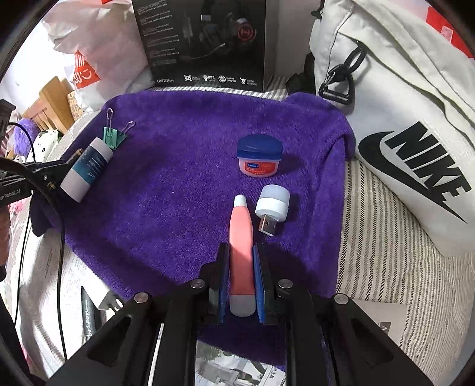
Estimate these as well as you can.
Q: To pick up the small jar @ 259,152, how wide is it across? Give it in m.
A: 0.035 meters
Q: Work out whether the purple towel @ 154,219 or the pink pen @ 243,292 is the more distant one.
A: the purple towel
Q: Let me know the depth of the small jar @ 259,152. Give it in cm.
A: Roughly 13.5 centimeters from the viewpoint.
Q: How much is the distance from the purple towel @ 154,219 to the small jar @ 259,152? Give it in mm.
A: Best guess: 105 millimeters.
